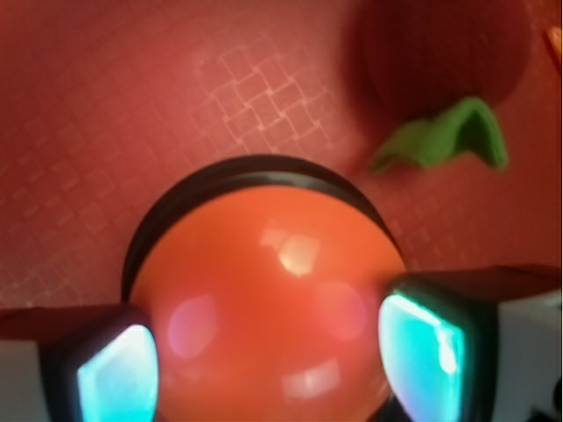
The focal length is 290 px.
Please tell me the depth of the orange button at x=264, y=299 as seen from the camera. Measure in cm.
6.7 centimetres
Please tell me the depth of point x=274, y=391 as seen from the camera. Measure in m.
0.069 metres
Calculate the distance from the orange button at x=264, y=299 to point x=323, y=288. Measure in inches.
0.6 inches
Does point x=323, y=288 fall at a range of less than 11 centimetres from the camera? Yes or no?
yes
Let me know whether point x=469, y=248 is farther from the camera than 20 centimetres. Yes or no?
no
